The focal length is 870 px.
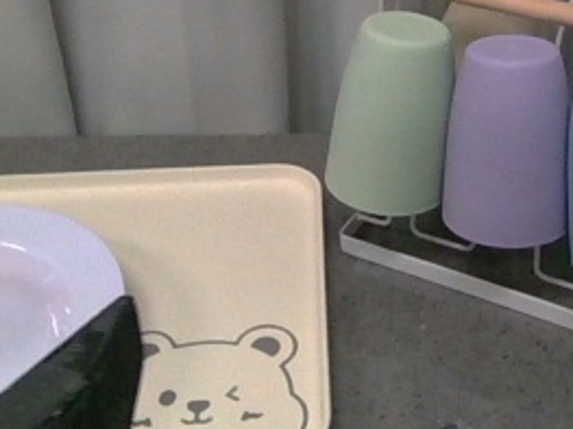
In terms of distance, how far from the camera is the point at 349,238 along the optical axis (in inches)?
23.11

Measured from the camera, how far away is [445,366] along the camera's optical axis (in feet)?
1.650

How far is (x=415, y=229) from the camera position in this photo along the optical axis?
58.2cm

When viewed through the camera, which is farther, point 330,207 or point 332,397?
point 330,207

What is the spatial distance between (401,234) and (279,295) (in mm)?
96

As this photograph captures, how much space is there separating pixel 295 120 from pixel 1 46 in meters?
0.240

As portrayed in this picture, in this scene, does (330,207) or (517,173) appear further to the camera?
(330,207)

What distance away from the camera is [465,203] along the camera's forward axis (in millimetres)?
492

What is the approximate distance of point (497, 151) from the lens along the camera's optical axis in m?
0.467

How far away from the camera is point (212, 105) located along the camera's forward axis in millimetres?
715

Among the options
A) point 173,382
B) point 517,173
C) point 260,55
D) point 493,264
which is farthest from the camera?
point 260,55

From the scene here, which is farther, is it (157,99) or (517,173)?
(157,99)

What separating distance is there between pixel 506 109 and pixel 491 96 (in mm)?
11

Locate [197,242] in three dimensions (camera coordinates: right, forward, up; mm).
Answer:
(-59, 609, -18)

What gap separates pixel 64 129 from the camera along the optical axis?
29.09 inches

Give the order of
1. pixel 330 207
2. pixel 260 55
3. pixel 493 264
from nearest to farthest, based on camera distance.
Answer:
pixel 493 264
pixel 330 207
pixel 260 55

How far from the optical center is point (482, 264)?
0.558m

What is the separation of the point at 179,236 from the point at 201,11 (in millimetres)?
175

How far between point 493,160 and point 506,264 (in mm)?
109

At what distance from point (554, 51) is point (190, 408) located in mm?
277

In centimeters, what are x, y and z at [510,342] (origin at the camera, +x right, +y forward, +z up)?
(13.3, 51.3, -7.6)

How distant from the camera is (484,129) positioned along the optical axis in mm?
468

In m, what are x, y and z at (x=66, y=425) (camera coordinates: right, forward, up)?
(-0.020, 0.087, -0.020)
